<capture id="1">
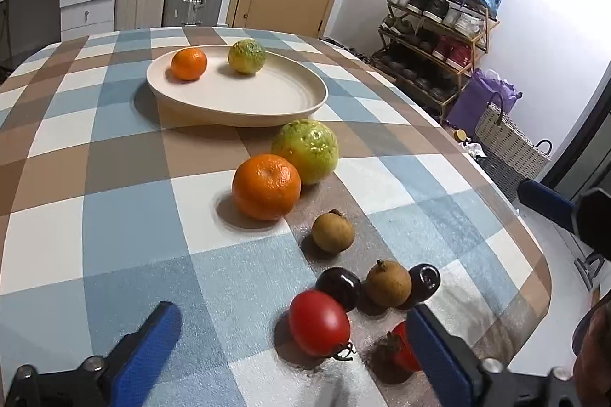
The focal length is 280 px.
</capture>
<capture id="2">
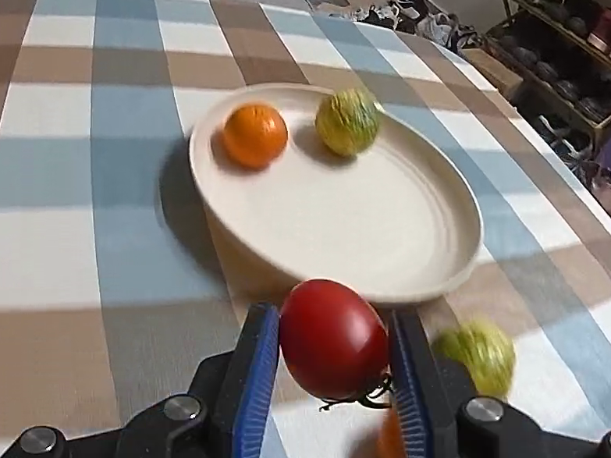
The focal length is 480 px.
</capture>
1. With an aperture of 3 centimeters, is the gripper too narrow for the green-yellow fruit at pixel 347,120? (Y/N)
Y
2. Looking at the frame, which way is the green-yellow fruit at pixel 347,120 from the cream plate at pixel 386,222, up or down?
up
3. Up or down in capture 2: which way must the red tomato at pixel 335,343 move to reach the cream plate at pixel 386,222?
up
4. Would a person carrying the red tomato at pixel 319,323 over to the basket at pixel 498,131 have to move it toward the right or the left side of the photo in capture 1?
right
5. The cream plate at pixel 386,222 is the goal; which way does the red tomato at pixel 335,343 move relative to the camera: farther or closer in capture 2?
farther
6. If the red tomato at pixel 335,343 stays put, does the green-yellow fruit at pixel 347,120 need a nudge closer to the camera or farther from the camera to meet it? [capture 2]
closer
